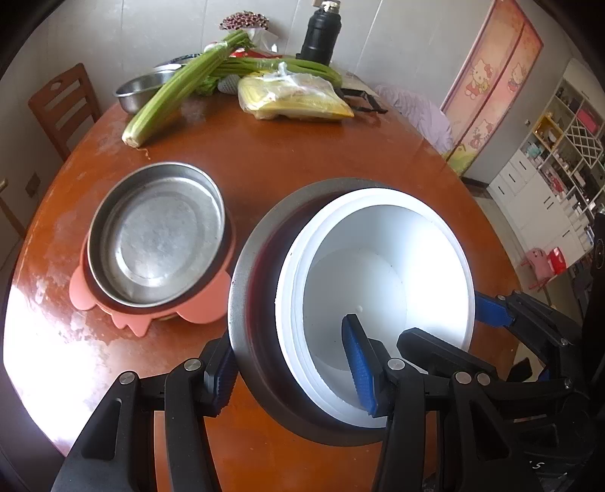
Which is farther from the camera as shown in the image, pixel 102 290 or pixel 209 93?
pixel 209 93

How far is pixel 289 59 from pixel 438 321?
64.4cm

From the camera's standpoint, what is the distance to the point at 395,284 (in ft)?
0.446

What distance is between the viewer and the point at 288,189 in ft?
0.927

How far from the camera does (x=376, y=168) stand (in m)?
0.356

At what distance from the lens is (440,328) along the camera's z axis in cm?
11.3

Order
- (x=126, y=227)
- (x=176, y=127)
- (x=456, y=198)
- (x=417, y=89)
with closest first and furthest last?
(x=126, y=227) < (x=176, y=127) < (x=456, y=198) < (x=417, y=89)

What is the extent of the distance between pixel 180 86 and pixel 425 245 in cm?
42.7

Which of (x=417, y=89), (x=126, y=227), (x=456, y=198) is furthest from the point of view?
(x=417, y=89)

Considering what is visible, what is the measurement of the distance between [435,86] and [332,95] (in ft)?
4.337

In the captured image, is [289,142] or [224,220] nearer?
[224,220]

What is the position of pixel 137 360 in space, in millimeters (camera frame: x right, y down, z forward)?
(-136, 86, 148)

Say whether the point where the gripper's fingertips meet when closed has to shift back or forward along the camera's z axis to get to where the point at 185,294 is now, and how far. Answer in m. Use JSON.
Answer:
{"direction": "forward", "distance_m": 0.026}

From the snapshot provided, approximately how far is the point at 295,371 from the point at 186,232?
0.166 metres

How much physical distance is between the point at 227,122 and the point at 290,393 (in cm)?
41.6

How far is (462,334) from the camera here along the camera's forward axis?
0.326 ft

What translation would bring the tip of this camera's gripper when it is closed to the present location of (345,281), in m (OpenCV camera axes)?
(0.027, -0.022, 0.000)

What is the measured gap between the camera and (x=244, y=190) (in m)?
0.268

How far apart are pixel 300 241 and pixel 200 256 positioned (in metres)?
0.129

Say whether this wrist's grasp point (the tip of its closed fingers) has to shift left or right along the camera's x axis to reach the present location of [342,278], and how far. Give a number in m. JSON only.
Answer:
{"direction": "right", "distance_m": 0.025}

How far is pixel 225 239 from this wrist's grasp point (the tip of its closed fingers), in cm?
9.1

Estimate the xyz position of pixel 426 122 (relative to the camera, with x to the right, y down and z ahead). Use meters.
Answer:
(0.756, -0.806, 1.052)

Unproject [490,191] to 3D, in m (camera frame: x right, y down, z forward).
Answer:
(2.565, -0.902, 2.242)

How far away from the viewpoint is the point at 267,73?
361 millimetres

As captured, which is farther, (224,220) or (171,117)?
(171,117)

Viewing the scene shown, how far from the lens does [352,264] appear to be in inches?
5.19

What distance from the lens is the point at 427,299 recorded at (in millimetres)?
124
